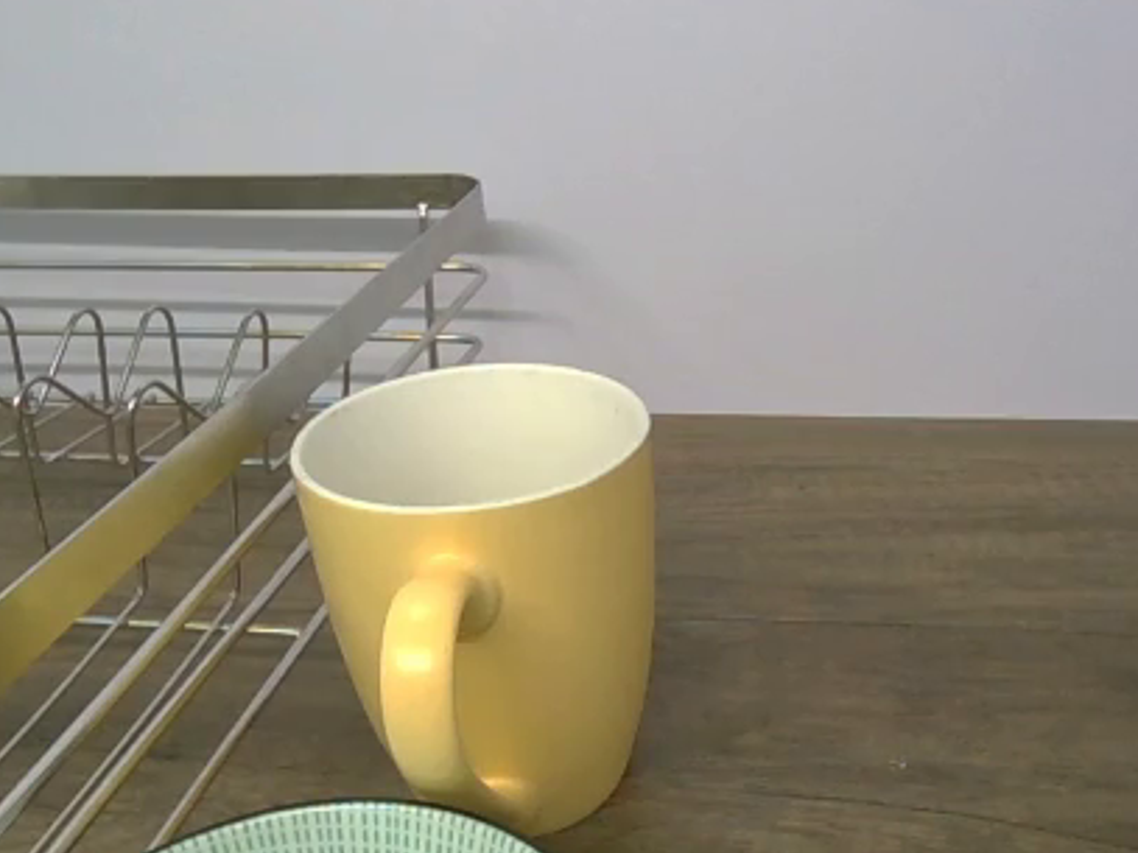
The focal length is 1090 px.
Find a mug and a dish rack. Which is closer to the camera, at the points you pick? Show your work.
Mug: at (541, 532), depth ≈ 22.3 cm
Dish rack: at (88, 406), depth ≈ 48.8 cm
Depths: 22.3 < 48.8
Answer: mug
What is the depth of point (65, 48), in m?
0.437
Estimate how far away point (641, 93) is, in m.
0.430
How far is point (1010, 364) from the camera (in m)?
0.480
